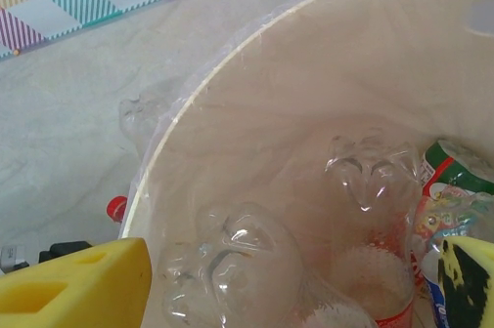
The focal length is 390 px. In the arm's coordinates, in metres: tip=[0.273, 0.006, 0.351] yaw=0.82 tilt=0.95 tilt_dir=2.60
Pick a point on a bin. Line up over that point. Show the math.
Bin: at (471, 48)
Going straight down, the gripper lands at: (371, 284)
Offset right in the picture ≈ 0.073 m
Offset up in the picture ≈ 0.112 m
Picture right, in the arm's axes = (cos(yaw), sin(yaw)) = (cos(0.82), sin(0.82)) = (0.682, 0.731)
Picture up, in the arm's axes = (-sin(yaw), cos(yaw)) = (-0.731, 0.682)
Move = offset right * picture right + offset up * picture up = 0.073 * (0.682, 0.731) + 0.112 * (-0.731, 0.682) = (-0.032, 0.130) m
New position = tip + move = (0.273, 0.006) + (-0.032, 0.130) = (0.241, 0.136) m
Length of the move = sqrt((-0.032)^2 + 0.130^2) = 0.134 m
Lined up already (within 0.02 m)? 0.134 >= 0.02, so no
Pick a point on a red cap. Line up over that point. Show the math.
Red cap: at (116, 206)
Going straight down, the gripper lands at: (371, 284)
Offset right in the picture ≈ -0.315 m
Offset up in the picture ≈ 0.099 m
Picture right, in the arm's axes = (cos(yaw), sin(yaw)) = (cos(0.82), sin(0.82)) = (0.682, 0.731)
Picture up, in the arm's axes = (-sin(yaw), cos(yaw)) = (-0.731, 0.682)
Move = offset right * picture right + offset up * picture up = -0.315 * (0.682, 0.731) + 0.099 * (-0.731, 0.682) = (-0.287, -0.163) m
New position = tip + move = (0.273, 0.006) + (-0.287, -0.163) = (-0.014, -0.157) m
Length of the move = sqrt((-0.287)^2 + (-0.163)^2) = 0.330 m
Lined up already (within 0.02 m)? 0.330 >= 0.02, so no
